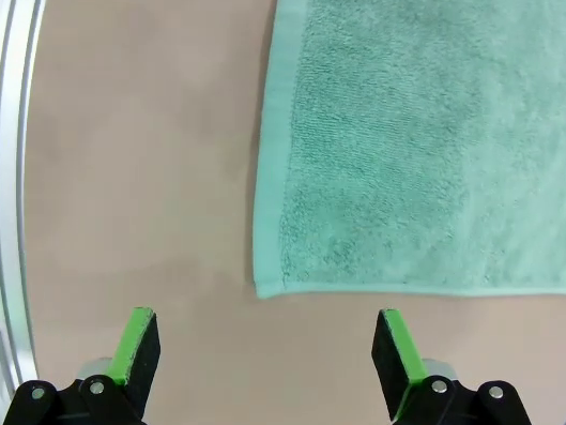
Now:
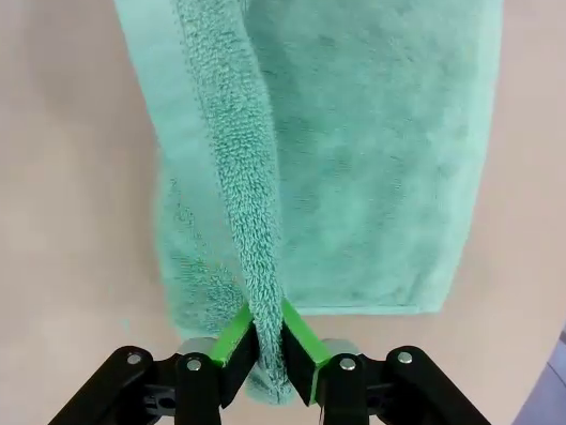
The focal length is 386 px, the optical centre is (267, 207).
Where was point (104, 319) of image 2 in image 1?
[284, 316]
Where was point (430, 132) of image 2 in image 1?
[553, 149]
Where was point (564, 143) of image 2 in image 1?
out of view
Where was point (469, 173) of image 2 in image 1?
out of view
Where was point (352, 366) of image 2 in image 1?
on the gripper
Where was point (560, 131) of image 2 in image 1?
out of view
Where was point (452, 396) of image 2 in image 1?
on the gripper
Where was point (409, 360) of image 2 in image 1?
on the gripper
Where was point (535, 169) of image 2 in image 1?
out of view
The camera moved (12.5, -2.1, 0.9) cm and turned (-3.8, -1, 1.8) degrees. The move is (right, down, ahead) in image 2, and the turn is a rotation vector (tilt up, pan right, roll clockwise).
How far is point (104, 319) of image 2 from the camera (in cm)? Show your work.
Match in image 1: (284, 316)
Lens distortion: too large to triangulate
Depth: about 23.4 cm
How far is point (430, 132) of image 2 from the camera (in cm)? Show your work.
Match in image 1: (553, 149)
Lens distortion: too large to triangulate
Depth: about 22.6 cm
